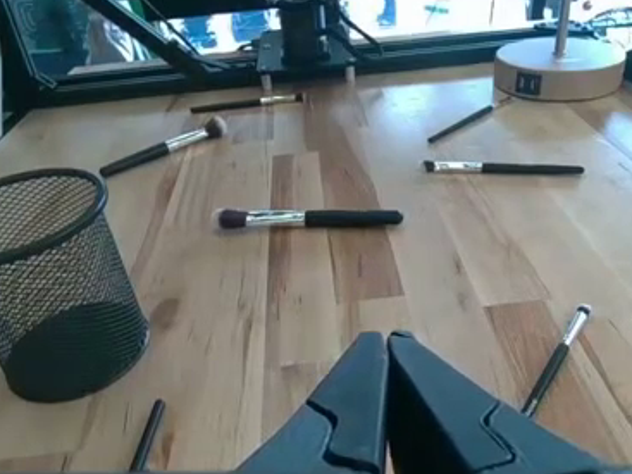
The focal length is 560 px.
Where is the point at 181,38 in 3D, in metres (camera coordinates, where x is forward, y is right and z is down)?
(0.748, -0.175, -0.259)

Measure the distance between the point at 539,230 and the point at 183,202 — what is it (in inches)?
11.36

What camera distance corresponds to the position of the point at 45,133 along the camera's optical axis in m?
0.66

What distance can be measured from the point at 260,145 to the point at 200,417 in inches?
13.26

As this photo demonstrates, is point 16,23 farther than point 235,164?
Yes

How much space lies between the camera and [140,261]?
0.41 m

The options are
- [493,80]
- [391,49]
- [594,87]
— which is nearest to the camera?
[594,87]

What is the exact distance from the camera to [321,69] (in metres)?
0.71

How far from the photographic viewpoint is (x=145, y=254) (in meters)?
0.42

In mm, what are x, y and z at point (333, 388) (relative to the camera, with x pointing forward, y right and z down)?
(78, 2, 21)

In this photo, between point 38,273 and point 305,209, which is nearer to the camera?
point 38,273

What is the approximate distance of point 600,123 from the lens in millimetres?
536

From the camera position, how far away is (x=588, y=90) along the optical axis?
0.58 m

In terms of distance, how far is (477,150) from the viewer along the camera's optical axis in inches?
20.13

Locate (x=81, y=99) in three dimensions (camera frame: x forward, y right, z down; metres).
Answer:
(0.735, -0.300, -0.177)

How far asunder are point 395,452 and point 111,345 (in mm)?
252

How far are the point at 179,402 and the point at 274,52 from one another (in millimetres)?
565

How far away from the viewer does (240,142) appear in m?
0.58

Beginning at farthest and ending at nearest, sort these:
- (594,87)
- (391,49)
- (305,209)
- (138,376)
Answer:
(391,49) > (594,87) > (305,209) > (138,376)

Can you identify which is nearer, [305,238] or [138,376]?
[138,376]

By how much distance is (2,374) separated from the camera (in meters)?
0.33

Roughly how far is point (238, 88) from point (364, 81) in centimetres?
16.0

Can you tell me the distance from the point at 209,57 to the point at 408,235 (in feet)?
1.66
